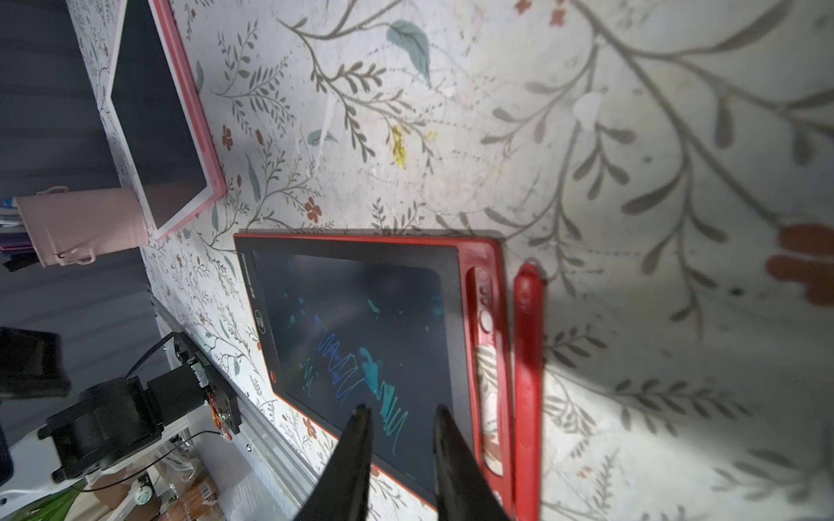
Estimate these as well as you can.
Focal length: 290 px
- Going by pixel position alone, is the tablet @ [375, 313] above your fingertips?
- Yes.
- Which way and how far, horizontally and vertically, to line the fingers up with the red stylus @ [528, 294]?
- 4.1 cm to the right and 3.4 cm up.
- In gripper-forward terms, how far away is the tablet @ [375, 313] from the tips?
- 5.9 cm along the approach axis.
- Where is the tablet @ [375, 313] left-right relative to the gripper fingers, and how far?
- For the tablet @ [375, 313]: 1.6 cm to the left.
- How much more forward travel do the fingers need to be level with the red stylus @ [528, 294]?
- Close to 1.9 cm.
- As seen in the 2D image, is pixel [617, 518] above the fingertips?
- No.
